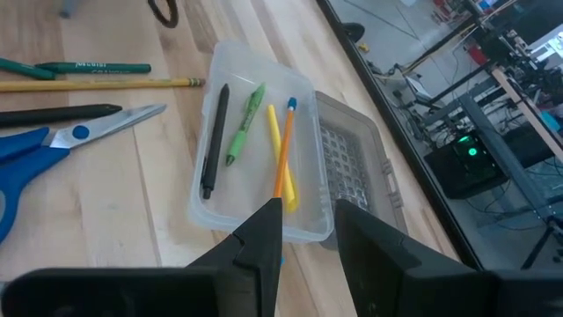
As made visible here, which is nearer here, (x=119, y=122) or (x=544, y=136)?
(x=119, y=122)

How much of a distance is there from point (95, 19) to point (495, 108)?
3.417 meters

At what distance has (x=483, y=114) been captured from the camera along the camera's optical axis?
2.603 metres

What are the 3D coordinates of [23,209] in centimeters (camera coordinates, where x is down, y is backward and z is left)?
(3.0, -17.5, 16.1)

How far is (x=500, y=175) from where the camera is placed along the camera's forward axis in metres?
2.374

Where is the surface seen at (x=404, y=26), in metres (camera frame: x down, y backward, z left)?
(-1.960, -4.166, -1.794)

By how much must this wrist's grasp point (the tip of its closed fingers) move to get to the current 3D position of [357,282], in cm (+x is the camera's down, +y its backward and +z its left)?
(1.7, 2.6, -1.1)

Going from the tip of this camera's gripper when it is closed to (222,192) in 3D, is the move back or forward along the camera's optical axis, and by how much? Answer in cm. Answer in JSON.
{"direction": "forward", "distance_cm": 15.1}

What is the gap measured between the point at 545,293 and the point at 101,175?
0.795 ft

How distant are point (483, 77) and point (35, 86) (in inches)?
136.93

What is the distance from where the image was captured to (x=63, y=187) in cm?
19.3

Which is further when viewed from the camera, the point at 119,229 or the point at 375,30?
the point at 375,30

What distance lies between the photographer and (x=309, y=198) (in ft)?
0.988

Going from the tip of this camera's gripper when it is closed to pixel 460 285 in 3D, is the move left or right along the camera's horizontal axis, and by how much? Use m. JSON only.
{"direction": "right", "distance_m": 0.016}

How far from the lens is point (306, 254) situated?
0.938 feet

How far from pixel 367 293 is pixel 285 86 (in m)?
0.330

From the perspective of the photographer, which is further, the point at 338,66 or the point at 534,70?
the point at 534,70

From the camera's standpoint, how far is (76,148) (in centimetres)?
21.0

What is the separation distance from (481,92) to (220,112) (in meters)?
3.277

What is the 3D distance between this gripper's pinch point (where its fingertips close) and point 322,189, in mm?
185

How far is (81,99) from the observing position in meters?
0.230

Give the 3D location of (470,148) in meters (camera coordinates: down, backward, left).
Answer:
(-0.106, -2.524, -1.676)

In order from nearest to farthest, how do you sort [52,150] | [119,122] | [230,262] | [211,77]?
1. [230,262]
2. [52,150]
3. [119,122]
4. [211,77]

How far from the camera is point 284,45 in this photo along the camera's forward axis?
47.4 centimetres

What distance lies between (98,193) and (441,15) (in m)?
4.766

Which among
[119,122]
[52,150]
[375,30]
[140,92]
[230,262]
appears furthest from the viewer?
[375,30]

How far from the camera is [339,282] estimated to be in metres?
0.293
